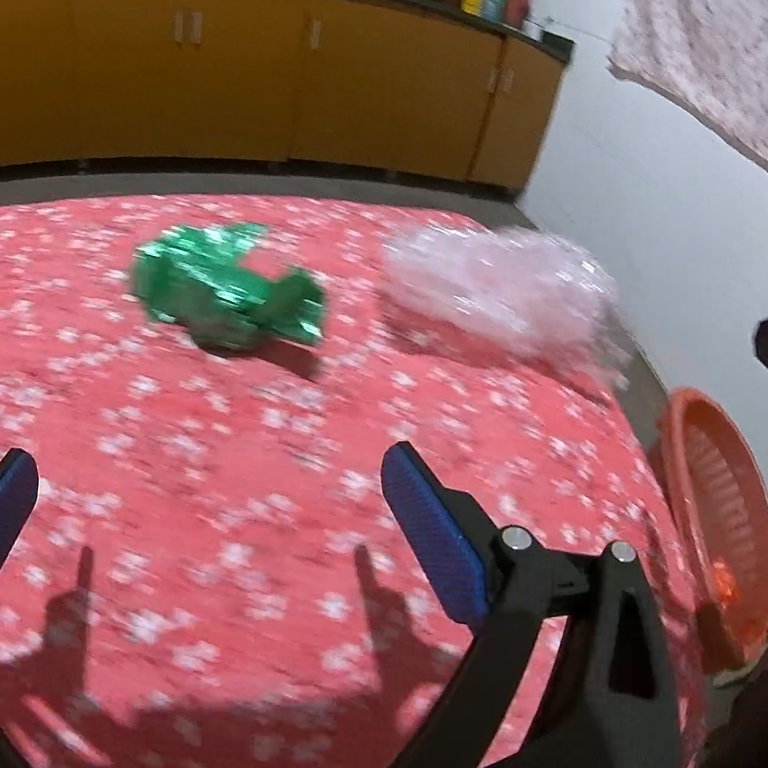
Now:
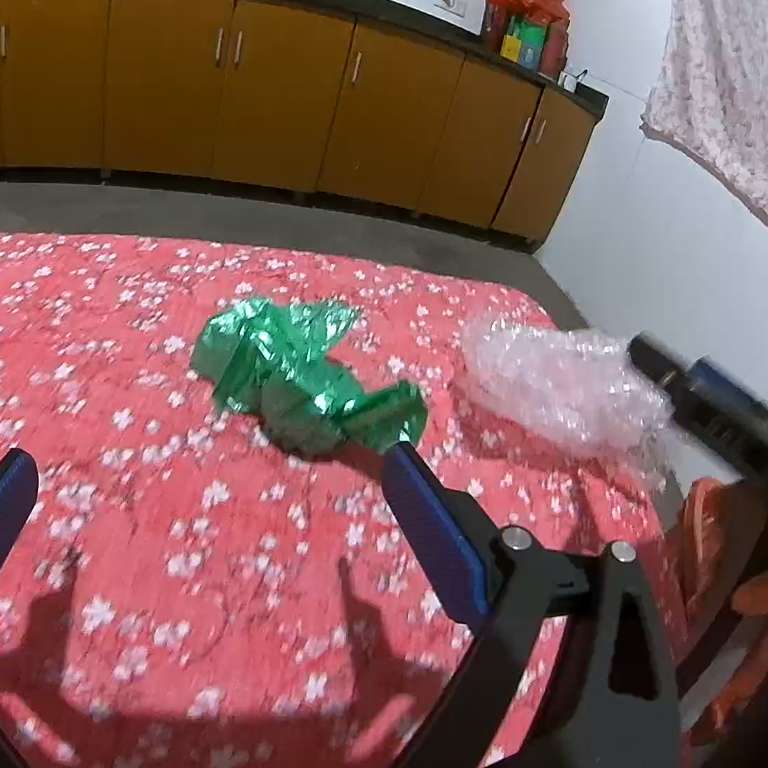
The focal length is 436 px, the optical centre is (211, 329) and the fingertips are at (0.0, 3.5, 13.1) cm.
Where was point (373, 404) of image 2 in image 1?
[274, 293]
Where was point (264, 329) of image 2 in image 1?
[179, 247]
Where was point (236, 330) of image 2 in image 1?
[158, 251]
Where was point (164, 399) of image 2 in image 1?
[104, 317]
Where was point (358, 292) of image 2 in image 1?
[288, 222]
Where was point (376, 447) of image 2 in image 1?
[288, 338]
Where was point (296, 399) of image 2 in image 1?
[205, 297]
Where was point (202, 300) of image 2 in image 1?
[141, 239]
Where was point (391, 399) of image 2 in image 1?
[289, 287]
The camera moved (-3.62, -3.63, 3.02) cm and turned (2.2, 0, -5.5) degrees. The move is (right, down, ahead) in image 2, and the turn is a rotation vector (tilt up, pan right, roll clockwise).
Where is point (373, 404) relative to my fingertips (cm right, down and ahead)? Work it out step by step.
In image 1: (274, 293)
Lens distortion: too large to triangulate
Depth by eye ≈ 17.0 cm
Right of the camera ≈ 6.7 cm
Down from the camera ≈ 3.1 cm
From the fingertips = (right, down, depth) - fingertips = (6.7, 3.1, 17.0) - (0.0, 3.5, 13.1) = (6.7, -0.4, 3.9) cm
Between the fingers? no
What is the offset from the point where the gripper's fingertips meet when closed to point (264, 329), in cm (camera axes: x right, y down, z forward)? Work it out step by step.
In image 1: (179, 247)
Lens distortion: small
With the camera's turn undone = (179, 247) rotated by (-2.2, 0, 5.5) degrees = (186, 262)
Shift in x = 186 - 264 = -78 px
Pixels from centre = 186 - 211 = -25 px
Depth = (focal length × move right - pixels from centre × move ahead) / shift = (436 × (-3.62) - (-25) × 3.02) / (-78) = (-1578.32 - (-75.5)) / (-78) = -1502.82 / (-78) = 19.3 cm
Right of the camera = (x - centre x) × depth / focal length = (264 - 211) × 19.3 / 436 = 2.3 cm
Down from the camera = (y - centre y) × depth / focal length = (329 - 329) × 19.3 / 436 = 0.0 cm
From the fingertips = (right, down, depth) - fingertips = (2.3, 0.0, 19.3) - (0.0, 3.5, 13.1) = (2.3, -3.5, 6.2) cm
Between the fingers? no
